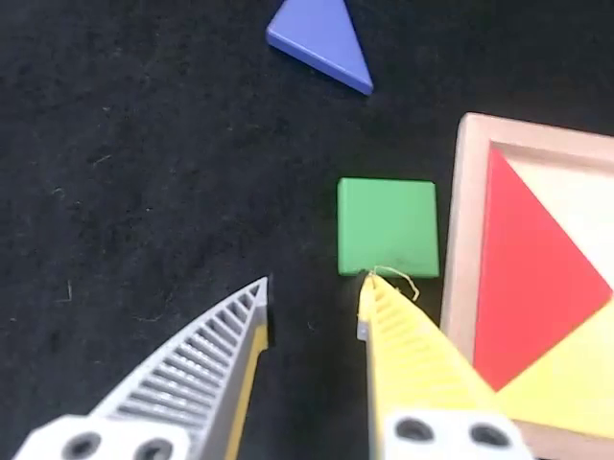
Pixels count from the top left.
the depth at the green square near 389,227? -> roughly 15.5 cm
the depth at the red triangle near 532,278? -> roughly 15.4 cm
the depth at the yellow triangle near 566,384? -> roughly 14.7 cm
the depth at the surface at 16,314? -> roughly 15.1 cm
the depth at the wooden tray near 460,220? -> roughly 15.8 cm
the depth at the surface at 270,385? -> roughly 15.0 cm
